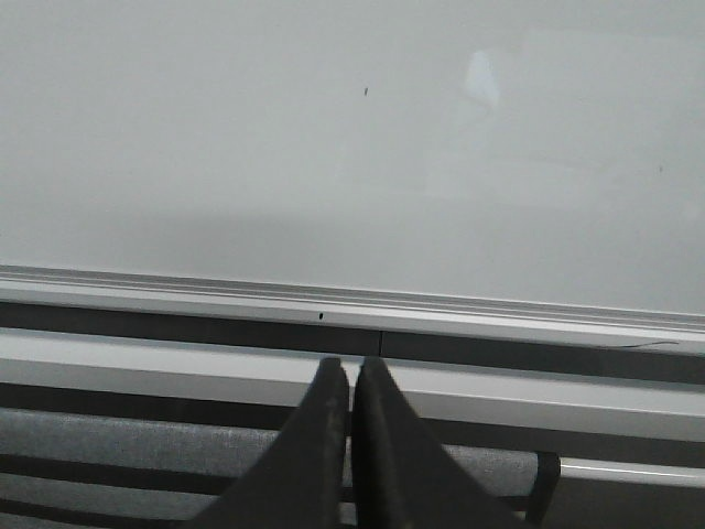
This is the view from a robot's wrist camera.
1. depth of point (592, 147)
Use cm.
19.9 centimeters
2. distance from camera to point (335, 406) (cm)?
8.9 centimeters
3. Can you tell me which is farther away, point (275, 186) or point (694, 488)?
point (694, 488)
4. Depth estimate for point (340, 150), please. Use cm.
21.2 centimeters
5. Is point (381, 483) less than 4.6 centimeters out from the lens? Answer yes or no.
no
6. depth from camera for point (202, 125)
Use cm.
21.3 centimeters
